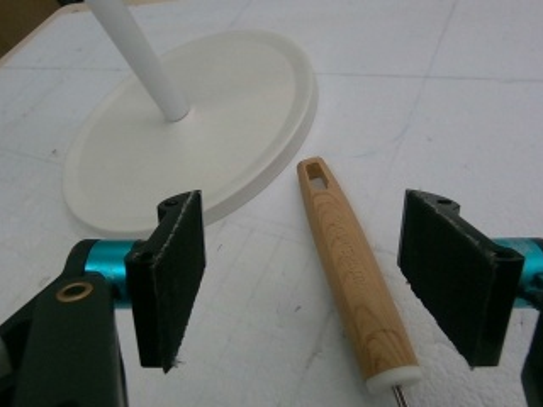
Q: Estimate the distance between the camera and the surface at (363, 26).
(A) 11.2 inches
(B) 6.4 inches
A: A
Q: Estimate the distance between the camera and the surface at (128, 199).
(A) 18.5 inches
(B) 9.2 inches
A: B
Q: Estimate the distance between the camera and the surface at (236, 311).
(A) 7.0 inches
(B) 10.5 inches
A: A
